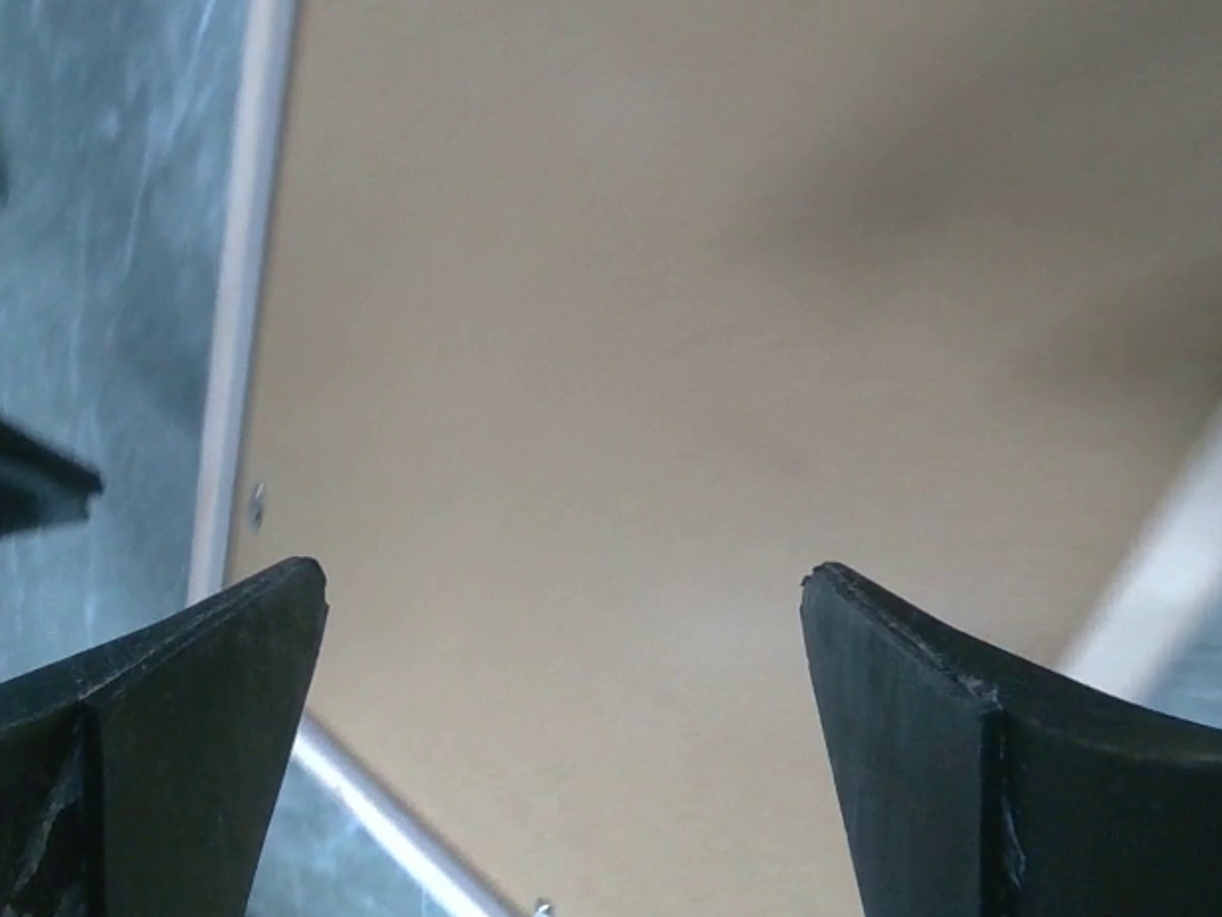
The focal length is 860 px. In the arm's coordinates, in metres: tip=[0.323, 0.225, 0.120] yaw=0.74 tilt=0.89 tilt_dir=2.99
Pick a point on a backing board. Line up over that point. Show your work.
Backing board: pixel (694, 357)
Going straight down, the gripper lands at: (819, 470)
Gap right in the image ≈ -0.039 m
Gap up in the image ≈ 0.029 m
Image right, in the arm's axes = (cos(yaw), sin(yaw)) = (cos(0.74), sin(0.74)) = (0.738, 0.674)
Image up, in the arm's axes = (-sin(yaw), cos(yaw)) = (-0.674, 0.738)
Move = gap right · image right + gap up · image up = -0.039 · (0.738, 0.674) + 0.029 · (-0.674, 0.738) = (-0.048, -0.005) m
New position = tip + move = (0.323, 0.225) + (-0.048, -0.005) = (0.275, 0.220) m
Length of the move = √((-0.048)² + (-0.005)²) = 0.048 m
Lined up already (within 0.02 m)? 0.048 ≥ 0.02, so no
